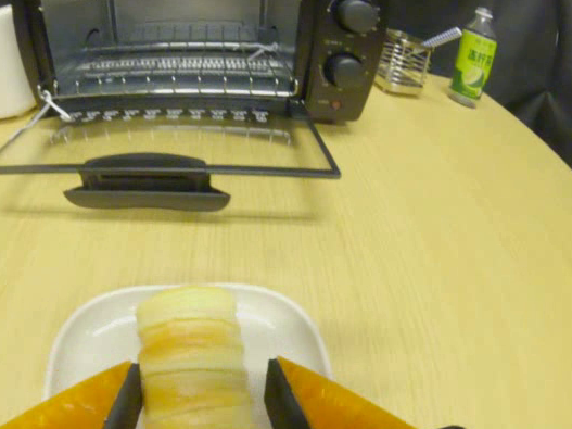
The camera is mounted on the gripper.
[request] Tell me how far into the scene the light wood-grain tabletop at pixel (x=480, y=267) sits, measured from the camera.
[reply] 0.246 metres
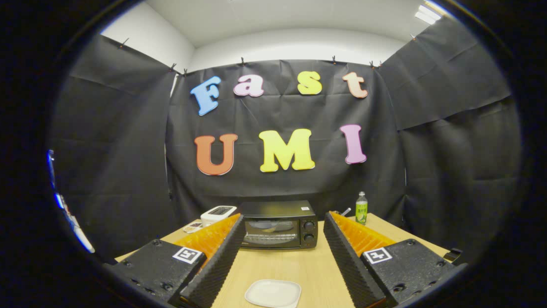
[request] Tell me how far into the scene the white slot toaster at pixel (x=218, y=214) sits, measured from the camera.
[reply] 0.645 metres
